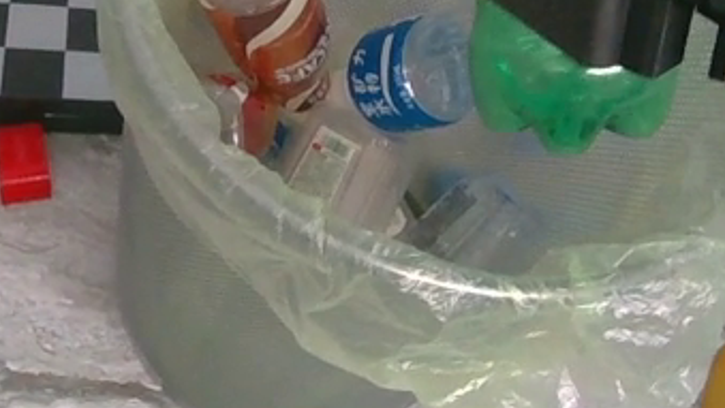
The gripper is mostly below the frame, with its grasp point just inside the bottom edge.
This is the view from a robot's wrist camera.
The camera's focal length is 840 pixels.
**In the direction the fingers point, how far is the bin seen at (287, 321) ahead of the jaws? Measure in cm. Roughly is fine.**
16

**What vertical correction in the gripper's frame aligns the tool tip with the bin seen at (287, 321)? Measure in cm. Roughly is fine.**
13 down

